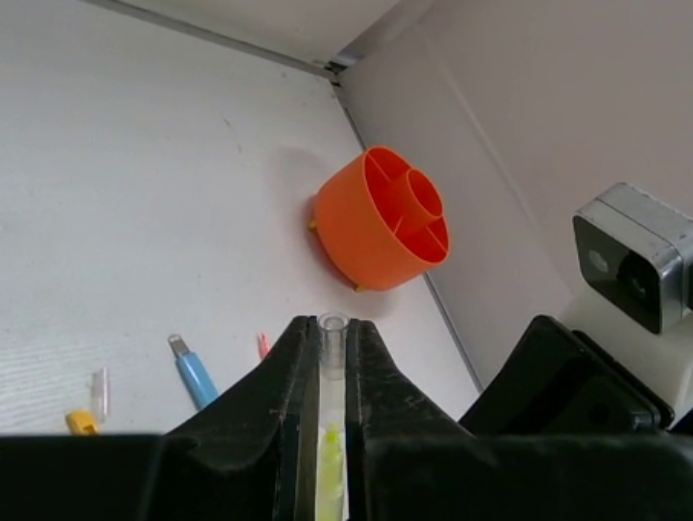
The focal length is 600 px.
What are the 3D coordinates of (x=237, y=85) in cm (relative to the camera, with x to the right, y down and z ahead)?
(-12.5, -20.2, 69.5)

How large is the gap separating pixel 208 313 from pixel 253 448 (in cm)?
44.3

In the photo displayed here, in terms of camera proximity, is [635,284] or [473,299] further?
[473,299]

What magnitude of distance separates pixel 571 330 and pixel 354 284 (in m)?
0.457

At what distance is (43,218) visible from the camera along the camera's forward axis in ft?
1.396

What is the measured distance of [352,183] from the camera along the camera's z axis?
0.624m

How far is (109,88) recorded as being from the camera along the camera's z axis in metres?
0.535

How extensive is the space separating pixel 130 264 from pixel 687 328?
38.7cm

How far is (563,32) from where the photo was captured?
777 mm

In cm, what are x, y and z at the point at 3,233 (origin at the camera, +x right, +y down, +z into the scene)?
(-22.6, -1.8, 39.8)

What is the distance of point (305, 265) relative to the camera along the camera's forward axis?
0.629m

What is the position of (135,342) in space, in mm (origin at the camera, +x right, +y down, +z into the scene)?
(-153, 59, 435)

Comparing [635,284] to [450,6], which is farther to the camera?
[450,6]

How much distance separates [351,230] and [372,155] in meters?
0.095

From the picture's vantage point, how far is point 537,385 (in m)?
0.217

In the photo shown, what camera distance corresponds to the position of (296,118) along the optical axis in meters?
0.760

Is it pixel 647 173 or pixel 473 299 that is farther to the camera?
pixel 473 299

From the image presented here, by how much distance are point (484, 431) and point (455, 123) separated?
719 millimetres

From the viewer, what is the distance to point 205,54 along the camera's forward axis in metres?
0.676

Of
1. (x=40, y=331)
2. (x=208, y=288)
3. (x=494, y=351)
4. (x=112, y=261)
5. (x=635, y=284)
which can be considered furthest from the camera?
(x=494, y=351)

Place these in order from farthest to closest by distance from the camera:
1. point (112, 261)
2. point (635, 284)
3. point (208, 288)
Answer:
point (208, 288), point (112, 261), point (635, 284)

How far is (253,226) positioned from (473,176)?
394 mm

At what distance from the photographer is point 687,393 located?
0.202m
